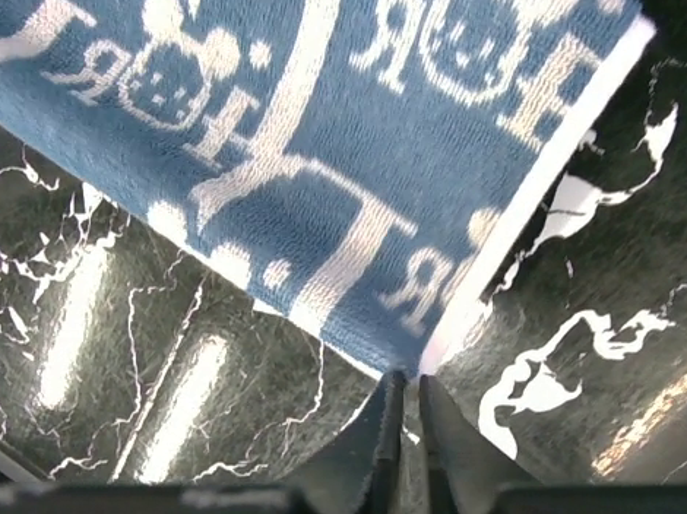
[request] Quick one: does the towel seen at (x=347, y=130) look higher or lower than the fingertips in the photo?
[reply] higher
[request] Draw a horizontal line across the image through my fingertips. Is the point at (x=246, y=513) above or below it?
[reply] below
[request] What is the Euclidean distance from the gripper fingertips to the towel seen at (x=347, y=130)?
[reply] 2.9 inches
